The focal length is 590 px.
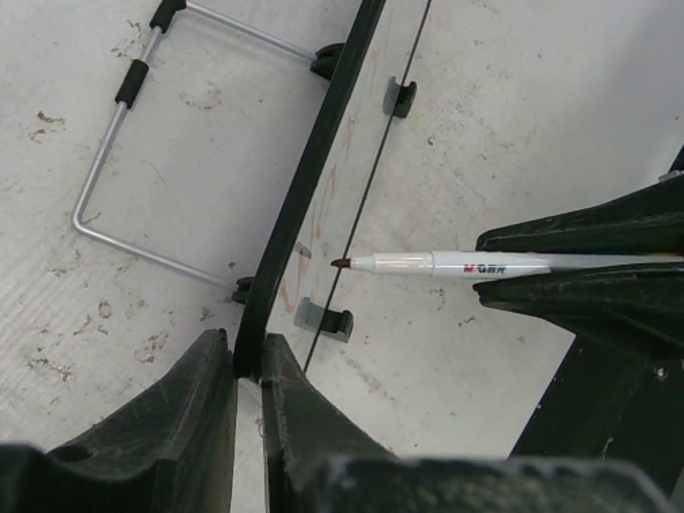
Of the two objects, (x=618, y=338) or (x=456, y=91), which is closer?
(x=618, y=338)

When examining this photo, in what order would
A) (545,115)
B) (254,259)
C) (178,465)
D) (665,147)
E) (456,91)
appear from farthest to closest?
(665,147) → (545,115) → (456,91) → (254,259) → (178,465)

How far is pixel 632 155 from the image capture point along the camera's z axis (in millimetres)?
509

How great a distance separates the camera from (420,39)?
0.432 m

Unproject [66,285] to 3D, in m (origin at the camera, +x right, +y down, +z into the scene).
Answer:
(-0.144, 0.015, 0.289)

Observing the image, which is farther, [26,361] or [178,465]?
[26,361]

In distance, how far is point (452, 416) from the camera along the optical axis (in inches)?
15.12

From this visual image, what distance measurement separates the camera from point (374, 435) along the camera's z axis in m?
0.356

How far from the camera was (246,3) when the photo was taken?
0.370 metres

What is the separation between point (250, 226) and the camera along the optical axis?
1.119 ft

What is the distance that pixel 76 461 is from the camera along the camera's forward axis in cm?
6.5

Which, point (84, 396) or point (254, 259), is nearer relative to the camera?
point (84, 396)

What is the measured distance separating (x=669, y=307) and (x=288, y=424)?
0.520 ft

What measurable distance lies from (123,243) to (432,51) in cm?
26.3

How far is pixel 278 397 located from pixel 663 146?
52.7 centimetres

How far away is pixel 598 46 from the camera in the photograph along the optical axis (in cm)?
51.6

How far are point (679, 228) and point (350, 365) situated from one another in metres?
0.199

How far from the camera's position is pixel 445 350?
15.41 inches

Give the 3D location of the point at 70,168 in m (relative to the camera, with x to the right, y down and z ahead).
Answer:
(-0.147, -0.048, 0.302)

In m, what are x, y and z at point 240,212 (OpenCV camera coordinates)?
(-0.060, -0.026, 0.340)

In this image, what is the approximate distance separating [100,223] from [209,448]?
0.808ft

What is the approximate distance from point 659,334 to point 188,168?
0.793 ft

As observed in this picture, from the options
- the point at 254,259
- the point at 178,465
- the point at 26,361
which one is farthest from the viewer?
the point at 254,259
